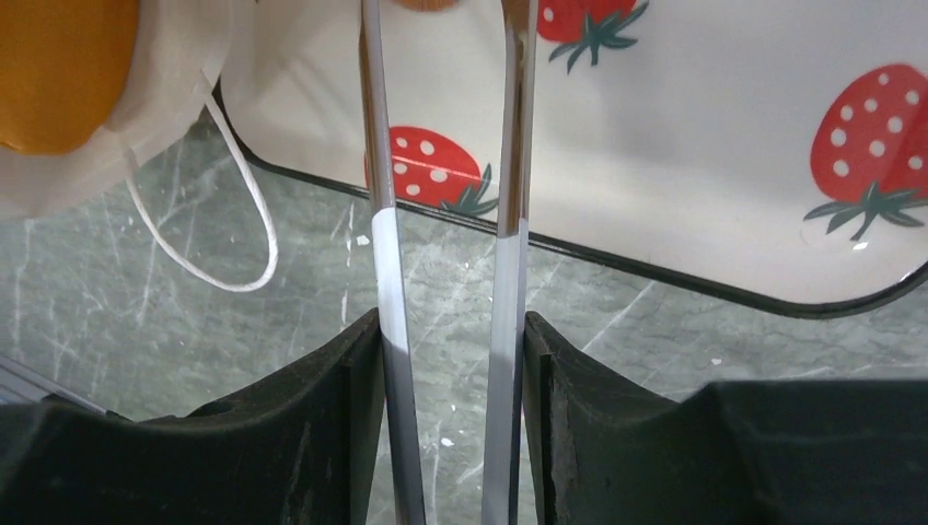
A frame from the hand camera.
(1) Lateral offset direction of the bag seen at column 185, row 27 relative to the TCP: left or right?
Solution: left
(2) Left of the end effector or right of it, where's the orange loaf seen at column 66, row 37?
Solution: left
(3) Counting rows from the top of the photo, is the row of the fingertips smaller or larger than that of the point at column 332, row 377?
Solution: smaller
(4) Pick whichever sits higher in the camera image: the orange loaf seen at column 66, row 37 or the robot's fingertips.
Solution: the orange loaf seen at column 66, row 37
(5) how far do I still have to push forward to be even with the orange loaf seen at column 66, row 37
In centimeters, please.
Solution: 14.4
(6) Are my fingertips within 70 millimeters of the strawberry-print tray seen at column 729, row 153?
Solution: no
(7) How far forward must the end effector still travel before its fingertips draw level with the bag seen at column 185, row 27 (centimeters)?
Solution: 17.4
